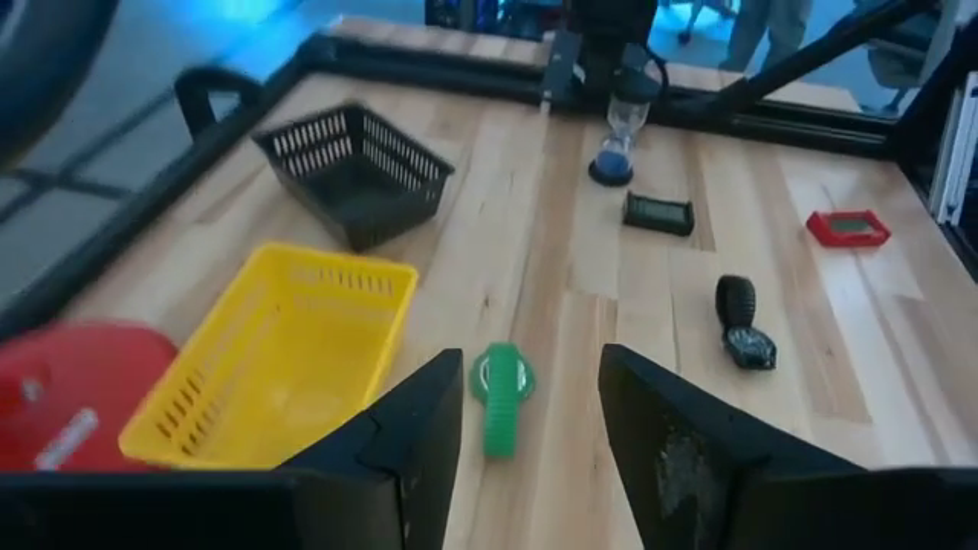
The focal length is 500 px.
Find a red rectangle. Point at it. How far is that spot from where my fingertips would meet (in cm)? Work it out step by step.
Where the fingertips would meet: at (538, 366), depth ≈ 11.0 cm
Red rectangle: at (848, 229), depth ≈ 45.6 cm
Forward = object depth - fingertip depth = 45.6 - 11.0 = 34.6 cm
Right of the fingertips ≈ 32.2 cm
Down from the fingertips ≈ -6.5 cm
Total distance = √(forward² + right² + down²) = √(34.6² + 32.2² + (-6.5)²) = 47.7 cm
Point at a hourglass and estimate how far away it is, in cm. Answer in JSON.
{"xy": [621, 138], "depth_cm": 49.6}
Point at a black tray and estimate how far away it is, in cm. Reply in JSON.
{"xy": [355, 153], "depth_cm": 50.5}
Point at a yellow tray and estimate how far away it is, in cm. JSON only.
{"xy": [275, 359], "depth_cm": 34.0}
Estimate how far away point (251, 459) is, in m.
0.29
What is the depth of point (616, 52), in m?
0.55
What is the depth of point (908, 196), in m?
0.52
